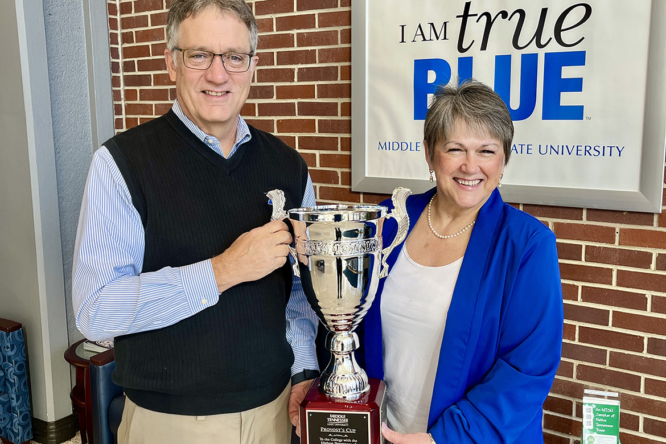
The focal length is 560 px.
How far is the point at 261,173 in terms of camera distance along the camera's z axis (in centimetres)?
163

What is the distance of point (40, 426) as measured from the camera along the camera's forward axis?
10.1ft

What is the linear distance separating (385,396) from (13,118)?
8.05 ft

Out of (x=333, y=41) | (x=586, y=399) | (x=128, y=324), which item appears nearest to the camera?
(x=128, y=324)

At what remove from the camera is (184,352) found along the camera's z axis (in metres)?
1.47

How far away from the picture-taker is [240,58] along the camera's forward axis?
5.05 ft

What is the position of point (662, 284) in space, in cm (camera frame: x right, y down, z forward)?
(113, 21, 193)

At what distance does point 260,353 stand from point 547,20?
5.07 ft

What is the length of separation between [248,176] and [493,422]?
91cm

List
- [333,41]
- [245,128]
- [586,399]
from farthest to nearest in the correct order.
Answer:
[333,41] > [586,399] > [245,128]

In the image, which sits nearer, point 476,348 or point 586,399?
point 476,348

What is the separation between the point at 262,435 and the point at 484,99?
43.4 inches

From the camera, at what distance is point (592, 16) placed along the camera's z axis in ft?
6.40

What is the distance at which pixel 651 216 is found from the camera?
1934 millimetres

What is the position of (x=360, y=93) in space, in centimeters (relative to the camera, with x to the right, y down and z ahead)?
(12, -57, 248)

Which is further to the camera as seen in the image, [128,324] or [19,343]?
[19,343]

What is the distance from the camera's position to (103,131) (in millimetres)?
3197

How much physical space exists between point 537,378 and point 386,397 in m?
0.45

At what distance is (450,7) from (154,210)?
1.45 m

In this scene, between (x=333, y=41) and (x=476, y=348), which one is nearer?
(x=476, y=348)

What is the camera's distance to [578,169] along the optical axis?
6.70 feet

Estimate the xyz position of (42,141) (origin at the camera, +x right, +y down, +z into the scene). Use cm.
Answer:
(-151, -42, 291)

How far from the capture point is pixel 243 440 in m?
1.55
